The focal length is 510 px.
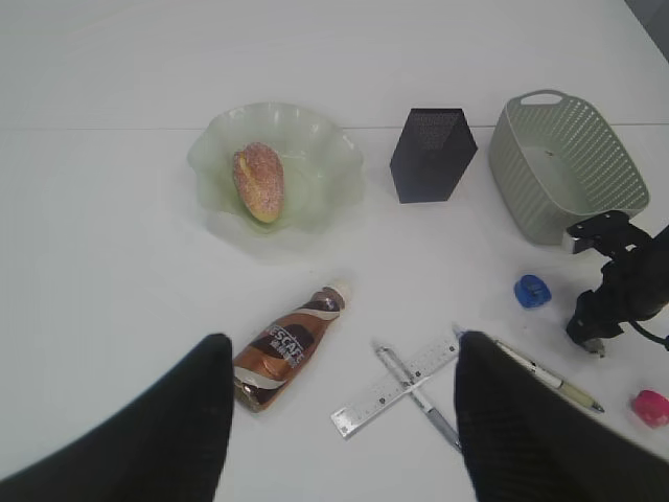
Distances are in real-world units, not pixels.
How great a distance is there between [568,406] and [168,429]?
6.5cm

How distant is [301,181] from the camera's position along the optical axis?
695mm

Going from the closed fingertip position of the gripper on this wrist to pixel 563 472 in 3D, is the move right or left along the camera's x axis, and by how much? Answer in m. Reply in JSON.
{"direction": "right", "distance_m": 0.027}

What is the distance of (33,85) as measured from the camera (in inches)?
28.06

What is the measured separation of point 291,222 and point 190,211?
0.12m

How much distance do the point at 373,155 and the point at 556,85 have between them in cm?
39.0

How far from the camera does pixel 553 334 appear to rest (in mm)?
636

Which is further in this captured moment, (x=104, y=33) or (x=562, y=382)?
(x=104, y=33)

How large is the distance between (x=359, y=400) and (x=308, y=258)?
17.9 centimetres

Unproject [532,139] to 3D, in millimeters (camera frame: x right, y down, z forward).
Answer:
(305, -147, 803)

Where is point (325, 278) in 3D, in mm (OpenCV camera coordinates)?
(-12, 54, 625)

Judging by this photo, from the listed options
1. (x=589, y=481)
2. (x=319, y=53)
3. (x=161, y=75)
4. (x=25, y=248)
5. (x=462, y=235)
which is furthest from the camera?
(x=319, y=53)

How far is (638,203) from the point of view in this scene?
2.251 feet

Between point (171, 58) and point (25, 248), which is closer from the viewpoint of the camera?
point (25, 248)

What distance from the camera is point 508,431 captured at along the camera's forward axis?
88mm

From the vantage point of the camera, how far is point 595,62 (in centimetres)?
95.5

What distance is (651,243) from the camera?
499mm

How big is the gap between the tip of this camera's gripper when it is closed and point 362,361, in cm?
47.0

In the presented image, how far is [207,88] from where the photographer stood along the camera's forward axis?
762 millimetres

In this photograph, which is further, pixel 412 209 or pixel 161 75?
pixel 161 75

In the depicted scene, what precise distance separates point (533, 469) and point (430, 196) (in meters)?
0.64

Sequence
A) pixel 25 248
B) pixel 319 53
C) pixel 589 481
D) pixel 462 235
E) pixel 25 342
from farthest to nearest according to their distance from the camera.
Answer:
pixel 319 53, pixel 462 235, pixel 25 248, pixel 25 342, pixel 589 481

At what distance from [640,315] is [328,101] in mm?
502

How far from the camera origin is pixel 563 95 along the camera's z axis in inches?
29.39

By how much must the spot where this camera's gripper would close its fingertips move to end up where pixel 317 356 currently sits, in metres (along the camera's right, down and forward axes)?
(-0.023, 0.103, 0.450)

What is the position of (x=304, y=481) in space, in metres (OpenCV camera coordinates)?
(-0.030, 0.240, 0.503)

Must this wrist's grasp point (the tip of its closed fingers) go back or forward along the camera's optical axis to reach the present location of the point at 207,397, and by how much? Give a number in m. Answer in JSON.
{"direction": "back", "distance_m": 0.023}
